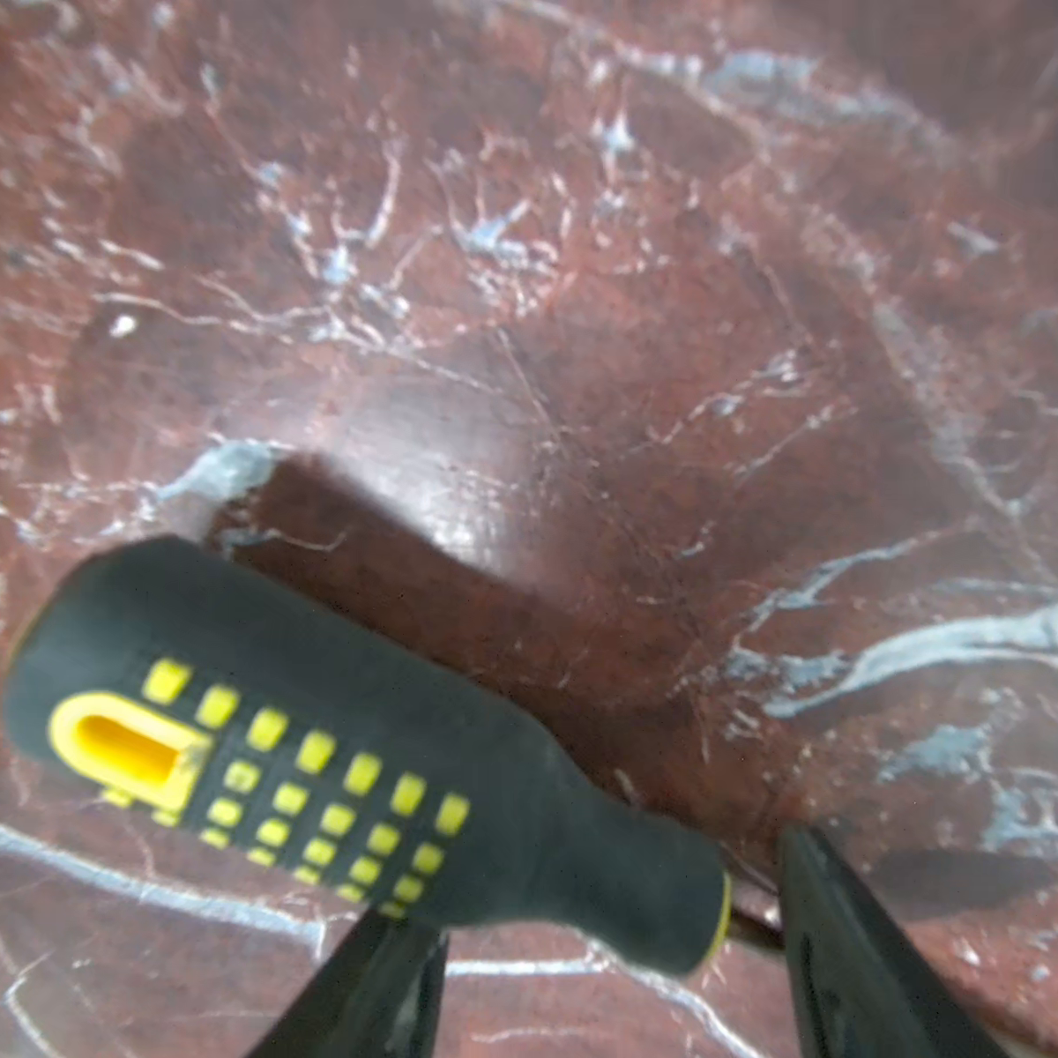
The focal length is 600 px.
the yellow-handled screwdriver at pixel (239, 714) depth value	7 centimetres
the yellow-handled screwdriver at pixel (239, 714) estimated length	9 centimetres
